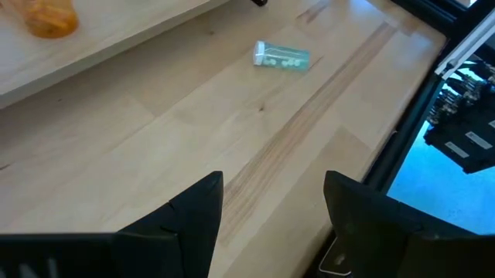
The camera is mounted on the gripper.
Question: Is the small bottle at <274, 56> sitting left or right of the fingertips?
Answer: Right

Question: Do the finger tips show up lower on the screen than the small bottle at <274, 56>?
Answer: Yes

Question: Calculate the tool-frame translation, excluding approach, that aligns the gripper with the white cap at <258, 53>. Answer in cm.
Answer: Left by 0.1 centimeters; up by 5.2 centimeters

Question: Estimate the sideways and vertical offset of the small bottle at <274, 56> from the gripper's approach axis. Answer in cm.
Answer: Right by 1.7 centimeters; up by 4.9 centimeters

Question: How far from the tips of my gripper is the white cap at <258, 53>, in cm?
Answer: Approximately 20.9 centimeters

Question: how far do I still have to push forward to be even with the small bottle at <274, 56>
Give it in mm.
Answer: Approximately 210 millimeters

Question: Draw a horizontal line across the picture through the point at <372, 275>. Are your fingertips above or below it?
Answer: Above

